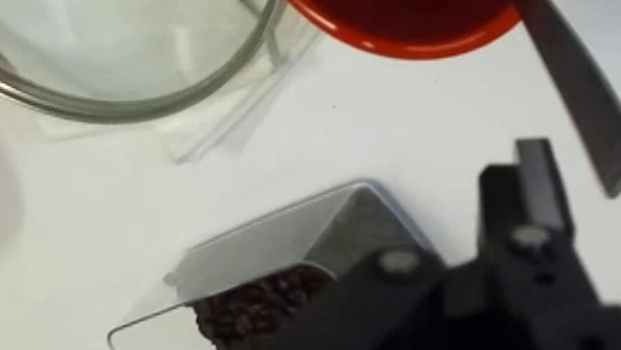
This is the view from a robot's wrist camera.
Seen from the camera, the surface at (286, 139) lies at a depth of 407 mm.
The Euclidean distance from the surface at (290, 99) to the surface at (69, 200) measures 168 mm.
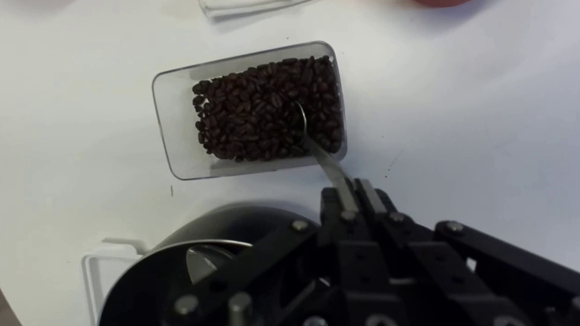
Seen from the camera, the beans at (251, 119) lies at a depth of 296 mm.
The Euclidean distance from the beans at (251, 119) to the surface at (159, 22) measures 139 mm.
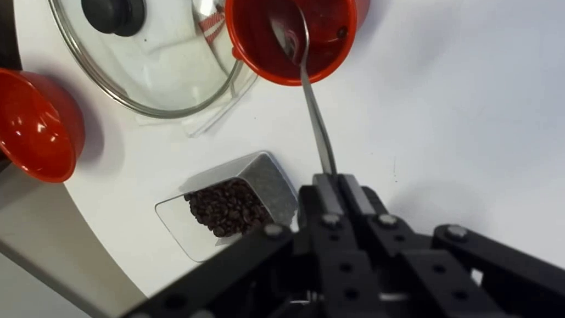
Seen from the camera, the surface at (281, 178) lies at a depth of 432 mm.
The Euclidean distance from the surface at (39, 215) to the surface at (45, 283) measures 305 mm.
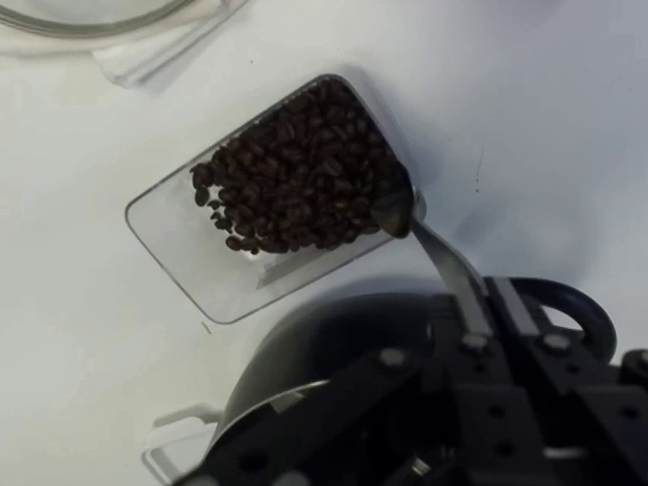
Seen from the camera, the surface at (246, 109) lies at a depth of 347 mm.
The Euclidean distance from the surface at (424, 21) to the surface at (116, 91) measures 187 mm.
